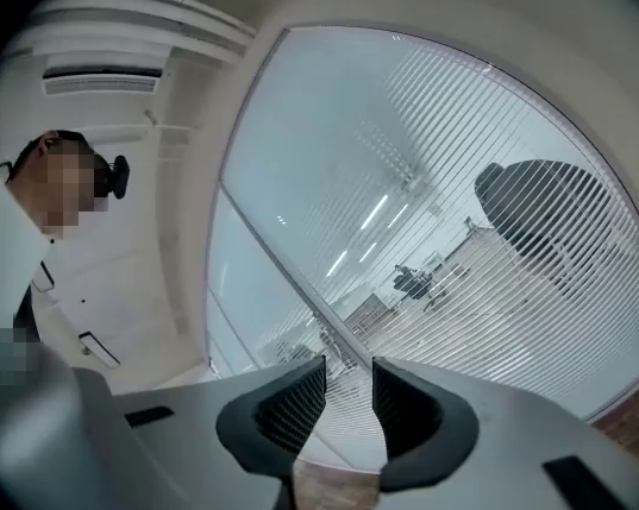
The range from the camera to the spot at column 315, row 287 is 0.723 m.
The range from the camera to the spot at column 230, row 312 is 1.323 m.
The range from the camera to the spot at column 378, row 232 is 0.520 m.
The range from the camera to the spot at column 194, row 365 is 2.809 m.
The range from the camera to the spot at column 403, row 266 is 0.490 m.
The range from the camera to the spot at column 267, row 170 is 0.774 m.
